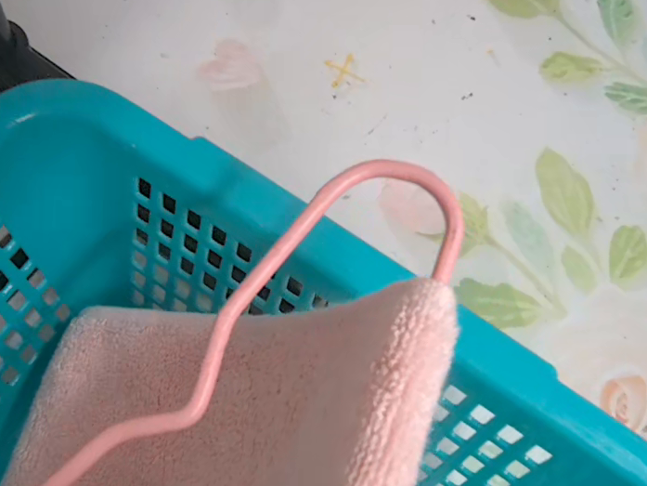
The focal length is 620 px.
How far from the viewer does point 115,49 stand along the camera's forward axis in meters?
0.356

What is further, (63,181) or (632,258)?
(632,258)

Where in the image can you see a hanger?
[114, 437]

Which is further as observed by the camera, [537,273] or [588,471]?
[537,273]

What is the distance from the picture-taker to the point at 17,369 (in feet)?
0.821

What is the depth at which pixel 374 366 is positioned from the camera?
147mm

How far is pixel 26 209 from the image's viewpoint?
0.222 m

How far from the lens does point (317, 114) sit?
0.356 m

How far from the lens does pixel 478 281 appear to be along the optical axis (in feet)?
1.066

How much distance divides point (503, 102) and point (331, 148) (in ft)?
0.364

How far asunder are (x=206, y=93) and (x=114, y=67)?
53 millimetres

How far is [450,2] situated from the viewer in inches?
16.06

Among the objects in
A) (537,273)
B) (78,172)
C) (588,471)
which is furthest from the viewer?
(537,273)

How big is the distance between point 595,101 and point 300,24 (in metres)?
0.186

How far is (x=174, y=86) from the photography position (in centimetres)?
35.1

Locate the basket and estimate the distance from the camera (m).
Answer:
(57, 95), 0.214 m

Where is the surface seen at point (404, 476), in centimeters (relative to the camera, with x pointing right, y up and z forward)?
(1.7, -4.8, 13.5)

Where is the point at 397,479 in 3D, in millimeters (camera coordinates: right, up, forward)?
(16, -48, 133)

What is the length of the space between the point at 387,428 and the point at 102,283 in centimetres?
17.2
